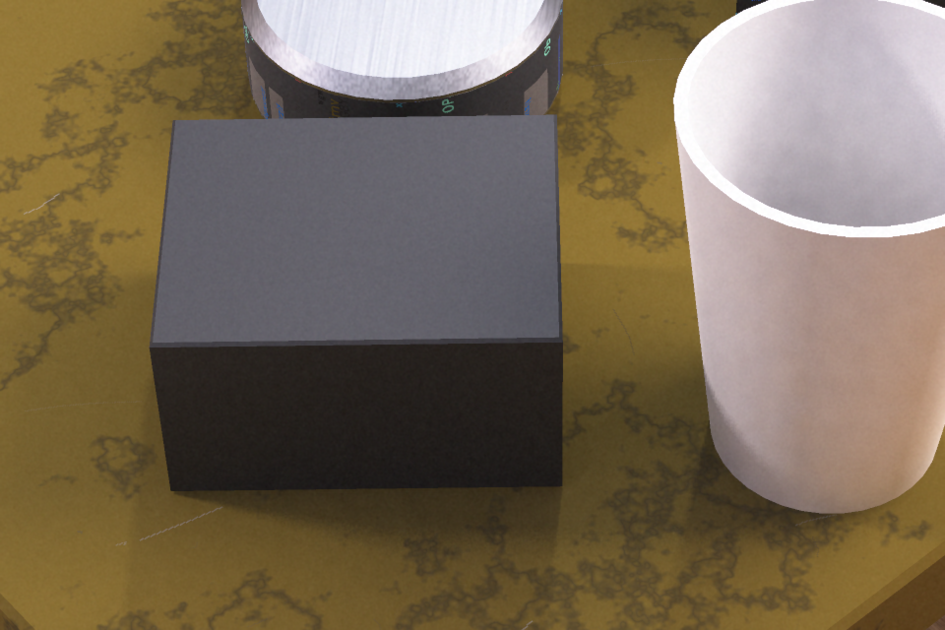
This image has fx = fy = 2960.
[INFO] estimated depth of the box at (x=360, y=304): 67.4 centimeters
[INFO] depth at the cup at (x=807, y=293): 63.0 centimeters
[INFO] more distant of the spot at pixel (x=319, y=338) / the spot at pixel (x=125, y=109): the spot at pixel (x=125, y=109)
[INFO] dist the cup at (x=807, y=293) to the spot at pixel (x=893, y=169): 7.2 centimeters
[INFO] the spot at pixel (x=794, y=184) depth (from camera): 69.6 centimeters
[INFO] estimated depth of the spot at pixel (x=747, y=625): 67.4 centimeters
[INFO] the spot at pixel (x=893, y=169) camera depth: 69.0 centimeters
[INFO] depth at the spot at pixel (x=5, y=466): 71.1 centimeters
